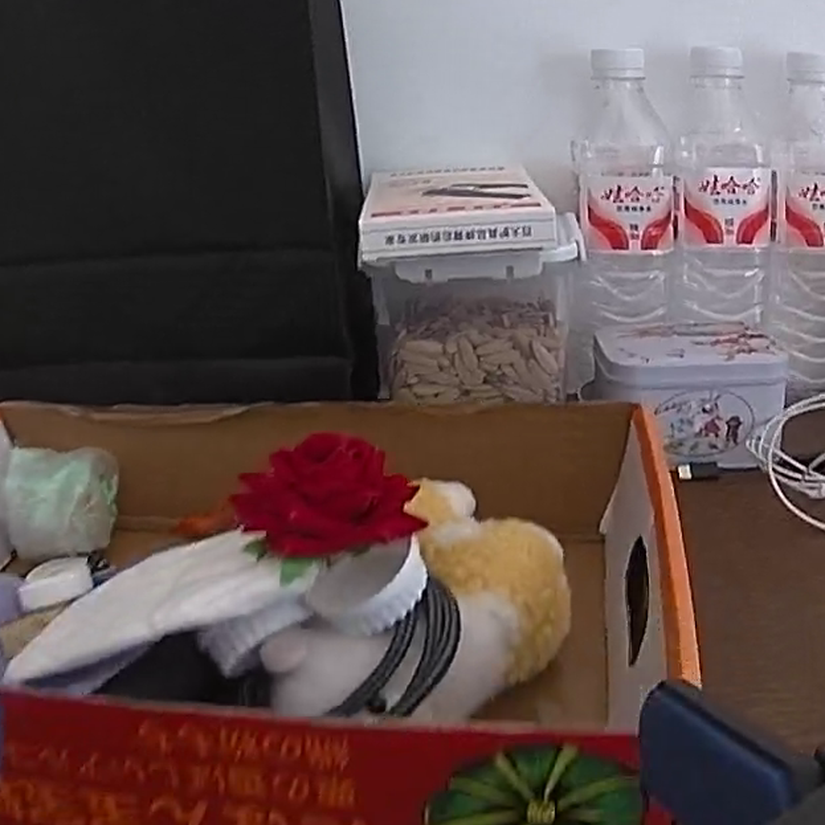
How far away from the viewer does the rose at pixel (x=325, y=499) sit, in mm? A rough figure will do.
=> Around 305mm.
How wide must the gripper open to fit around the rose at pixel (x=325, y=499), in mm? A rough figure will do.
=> Around 56mm.
